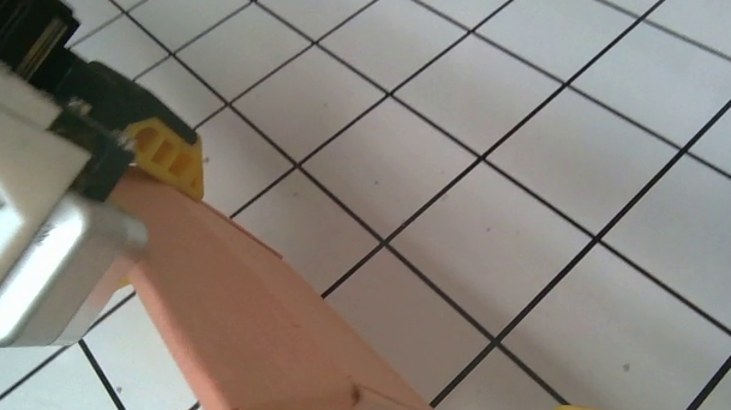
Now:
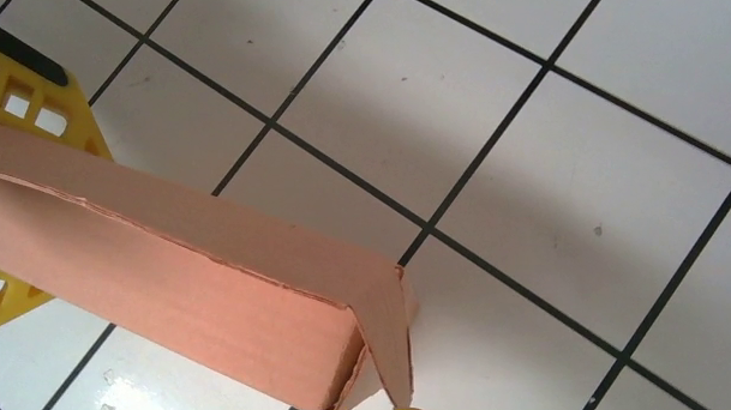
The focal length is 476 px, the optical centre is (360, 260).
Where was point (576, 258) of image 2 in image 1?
[608, 385]
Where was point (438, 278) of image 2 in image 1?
[499, 382]
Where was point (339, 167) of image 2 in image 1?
[432, 284]
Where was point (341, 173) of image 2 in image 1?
[433, 289]
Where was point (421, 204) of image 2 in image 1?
[492, 323]
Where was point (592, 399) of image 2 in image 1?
out of view
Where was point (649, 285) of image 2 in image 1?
out of view
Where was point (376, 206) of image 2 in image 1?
[457, 318]
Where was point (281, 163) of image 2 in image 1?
[388, 273]
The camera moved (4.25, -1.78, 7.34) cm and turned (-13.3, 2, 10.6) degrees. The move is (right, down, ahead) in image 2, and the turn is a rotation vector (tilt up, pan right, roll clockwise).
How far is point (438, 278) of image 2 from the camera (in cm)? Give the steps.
Match in image 1: (499, 382)
Lens distortion: small
Corrected for the turn = (499, 382) rotated by (13.3, -2, -10.6) degrees = (487, 244)
Parallax in x = 487 - 438 = 49 px
Pixels from centre = 487 - 360 = 127 px
Depth = (focal length * move right - pixels from centre * move ahead) / parallax = (476 * 4.25 - 127 * 7.34) / 49 = (2023 - 932.18) / 49 = 1090.82 / 49 = 22.3 cm
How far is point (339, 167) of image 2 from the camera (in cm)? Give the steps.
Match in image 1: (432, 284)
Lens distortion: small
Corrected for the turn = (432, 284) rotated by (13.3, -2, -10.6) degrees = (409, 161)
Parallax in x = 409 - 339 = 70 px
Pixels from centre = 409 - 360 = 49 px
Depth = (focal length * move right - pixels from centre * move ahead) / parallax = (476 * 4.25 - 49 * 7.34) / 70 = (2023 - 359.66) / 70 = 1663.34 / 70 = 23.8 cm
